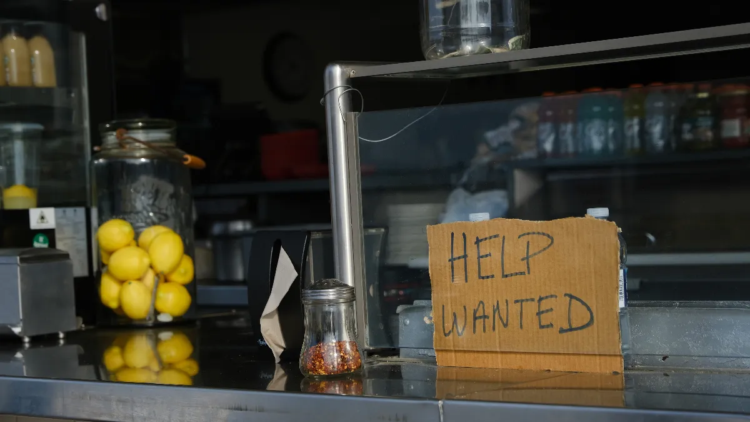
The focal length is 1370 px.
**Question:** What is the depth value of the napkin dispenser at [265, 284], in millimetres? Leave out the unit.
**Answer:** 2093

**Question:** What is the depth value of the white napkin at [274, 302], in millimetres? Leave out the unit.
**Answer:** 2060

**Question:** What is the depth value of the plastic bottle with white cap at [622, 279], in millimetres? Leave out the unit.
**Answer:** 1864

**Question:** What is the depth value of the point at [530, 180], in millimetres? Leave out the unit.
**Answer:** 2065

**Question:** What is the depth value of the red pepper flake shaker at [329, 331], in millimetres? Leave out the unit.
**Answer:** 1908

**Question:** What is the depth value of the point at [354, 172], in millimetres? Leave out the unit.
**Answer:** 2024

